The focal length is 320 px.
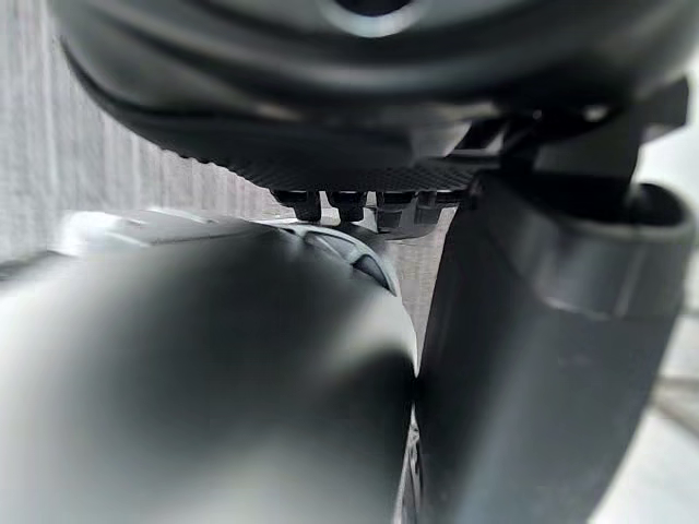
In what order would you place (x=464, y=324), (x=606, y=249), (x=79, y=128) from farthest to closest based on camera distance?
(x=79, y=128), (x=464, y=324), (x=606, y=249)

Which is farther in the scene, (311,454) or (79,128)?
(79,128)

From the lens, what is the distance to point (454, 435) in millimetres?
63

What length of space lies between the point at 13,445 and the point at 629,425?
0.093m

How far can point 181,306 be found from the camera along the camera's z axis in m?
0.073

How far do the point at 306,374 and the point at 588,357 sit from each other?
53 millimetres

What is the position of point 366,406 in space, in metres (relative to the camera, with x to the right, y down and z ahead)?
(0.001, 0.030, 0.078)

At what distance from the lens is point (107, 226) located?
102mm

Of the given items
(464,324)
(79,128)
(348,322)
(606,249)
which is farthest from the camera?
(79,128)

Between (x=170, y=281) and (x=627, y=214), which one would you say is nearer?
(x=627, y=214)

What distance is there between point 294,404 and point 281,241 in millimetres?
63

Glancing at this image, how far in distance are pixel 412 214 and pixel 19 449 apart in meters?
0.141

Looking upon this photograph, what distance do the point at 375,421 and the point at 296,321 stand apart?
3.1 cm

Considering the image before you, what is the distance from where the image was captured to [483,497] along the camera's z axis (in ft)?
0.200

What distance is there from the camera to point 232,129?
0.057 metres

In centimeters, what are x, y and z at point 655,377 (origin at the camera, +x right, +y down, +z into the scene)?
(4.3, 1.4, 4.7)

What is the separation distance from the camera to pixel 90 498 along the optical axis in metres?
0.046

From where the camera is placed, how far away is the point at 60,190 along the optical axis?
0.601m

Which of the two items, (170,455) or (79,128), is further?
(79,128)

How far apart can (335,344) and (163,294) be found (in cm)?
4.2

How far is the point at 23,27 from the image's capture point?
550 millimetres

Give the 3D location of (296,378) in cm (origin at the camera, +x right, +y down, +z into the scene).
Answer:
(-1.5, 2.2, 7.2)

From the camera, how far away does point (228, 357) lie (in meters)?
0.067
